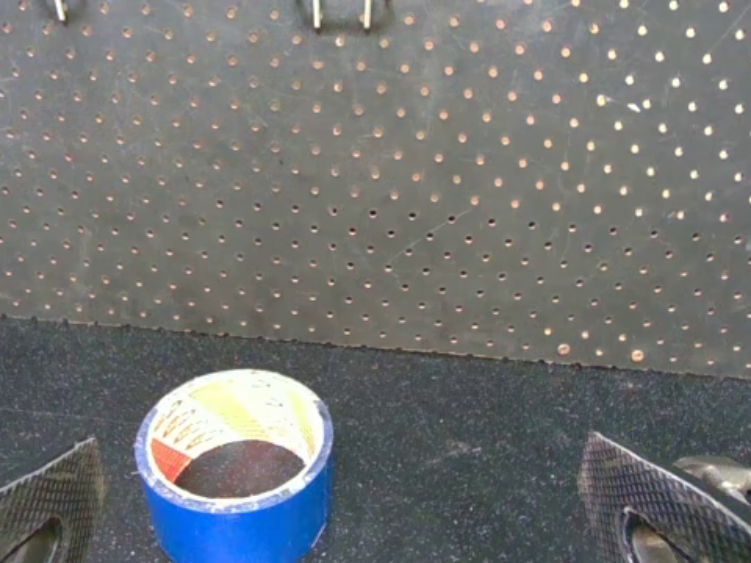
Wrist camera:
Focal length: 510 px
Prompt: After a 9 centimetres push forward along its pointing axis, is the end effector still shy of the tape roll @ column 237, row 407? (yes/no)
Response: yes

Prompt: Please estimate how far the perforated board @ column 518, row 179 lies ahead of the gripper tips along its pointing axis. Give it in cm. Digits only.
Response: 23.6

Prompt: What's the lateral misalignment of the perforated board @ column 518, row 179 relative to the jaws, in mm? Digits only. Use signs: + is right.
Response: +103

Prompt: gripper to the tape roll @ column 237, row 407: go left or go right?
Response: left

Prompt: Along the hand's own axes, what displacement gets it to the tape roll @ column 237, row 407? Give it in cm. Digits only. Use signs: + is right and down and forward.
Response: (-6.0, +11.5, +13.9)

